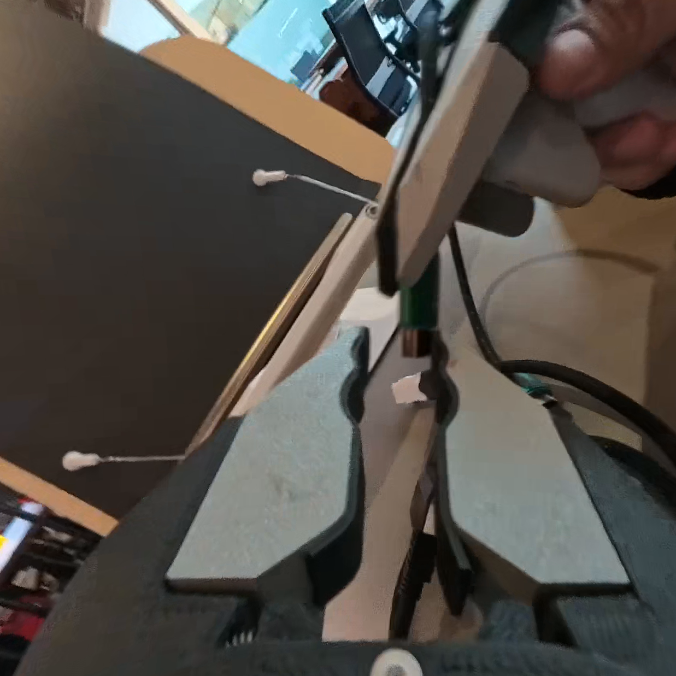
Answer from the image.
- the plug near <418, 307> ↔ the white tag near <407, 389> distance: 18.3 cm.
- the white tag near <407, 389> camera range: 30.8 cm.
- the spot at <123, 154>–the spot at <218, 321> distance: 14.6 cm.
